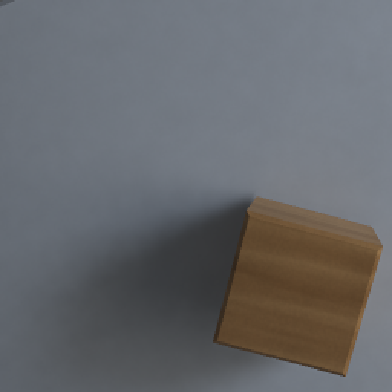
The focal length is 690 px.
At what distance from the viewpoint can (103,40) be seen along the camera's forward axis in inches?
8.26

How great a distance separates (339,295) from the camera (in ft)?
0.558

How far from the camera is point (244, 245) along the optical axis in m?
0.173

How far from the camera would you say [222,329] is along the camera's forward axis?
176 mm

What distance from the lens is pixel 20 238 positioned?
0.723ft

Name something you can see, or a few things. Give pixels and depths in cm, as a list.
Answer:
- cube (299,285): 17.2 cm
